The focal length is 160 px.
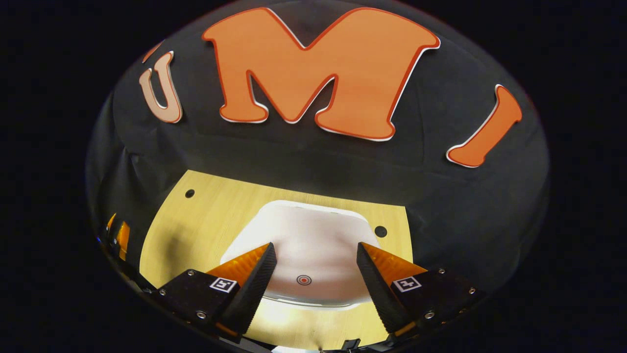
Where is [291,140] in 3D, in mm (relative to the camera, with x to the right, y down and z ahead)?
(-50, -96, 322)

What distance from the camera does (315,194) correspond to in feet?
1.795

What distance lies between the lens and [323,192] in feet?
1.721

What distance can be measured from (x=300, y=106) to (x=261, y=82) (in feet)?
0.261

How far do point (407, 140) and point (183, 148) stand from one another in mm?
662

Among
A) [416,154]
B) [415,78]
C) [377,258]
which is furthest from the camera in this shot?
[416,154]

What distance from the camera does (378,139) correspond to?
261mm

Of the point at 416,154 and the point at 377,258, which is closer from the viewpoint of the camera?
the point at 377,258

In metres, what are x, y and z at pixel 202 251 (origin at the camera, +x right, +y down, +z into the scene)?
(-0.344, 0.248, 0.341)

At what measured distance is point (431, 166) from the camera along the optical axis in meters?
0.312

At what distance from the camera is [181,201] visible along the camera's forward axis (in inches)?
17.44

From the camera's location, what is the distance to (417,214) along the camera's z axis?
57.0 cm

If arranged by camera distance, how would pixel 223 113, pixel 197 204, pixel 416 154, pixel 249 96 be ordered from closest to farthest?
pixel 249 96 < pixel 223 113 < pixel 416 154 < pixel 197 204

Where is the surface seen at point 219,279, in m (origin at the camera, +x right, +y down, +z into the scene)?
(-0.058, 0.068, 0.063)

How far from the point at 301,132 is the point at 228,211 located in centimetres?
38.4

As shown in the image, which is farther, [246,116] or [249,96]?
[246,116]

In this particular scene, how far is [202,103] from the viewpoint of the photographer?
232 millimetres

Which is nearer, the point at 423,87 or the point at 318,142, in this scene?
the point at 423,87

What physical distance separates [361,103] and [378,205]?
0.454 m

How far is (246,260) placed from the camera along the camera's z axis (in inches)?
4.06

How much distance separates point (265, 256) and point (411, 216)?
26.42 inches

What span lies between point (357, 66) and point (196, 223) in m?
0.621

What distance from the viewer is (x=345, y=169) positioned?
38.4 cm
